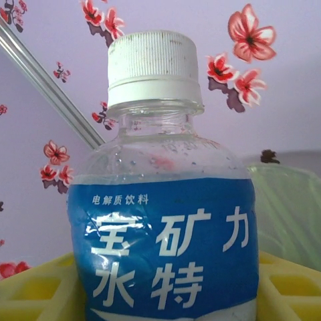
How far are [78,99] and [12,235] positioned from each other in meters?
0.366

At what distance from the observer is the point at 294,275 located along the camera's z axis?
7.0cm

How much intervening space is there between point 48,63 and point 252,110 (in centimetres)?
49.7

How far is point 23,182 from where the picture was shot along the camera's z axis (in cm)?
64.2

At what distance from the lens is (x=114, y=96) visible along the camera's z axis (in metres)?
0.084

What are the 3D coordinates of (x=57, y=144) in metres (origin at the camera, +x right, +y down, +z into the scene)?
(-0.275, -0.042, 0.697)

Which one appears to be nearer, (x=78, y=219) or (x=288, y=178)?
(x=78, y=219)

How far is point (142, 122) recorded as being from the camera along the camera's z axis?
0.273ft

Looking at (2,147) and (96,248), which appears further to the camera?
(2,147)

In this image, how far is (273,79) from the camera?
33.7cm

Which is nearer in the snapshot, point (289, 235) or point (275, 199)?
point (275, 199)

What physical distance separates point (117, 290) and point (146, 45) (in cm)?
7.0

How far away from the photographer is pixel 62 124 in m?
0.706

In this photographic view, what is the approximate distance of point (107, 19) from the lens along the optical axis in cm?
42.8

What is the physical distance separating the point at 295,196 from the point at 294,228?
0.073m

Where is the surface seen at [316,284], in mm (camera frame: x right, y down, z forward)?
(39, 31, 65)

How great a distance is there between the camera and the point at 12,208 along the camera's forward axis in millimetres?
624
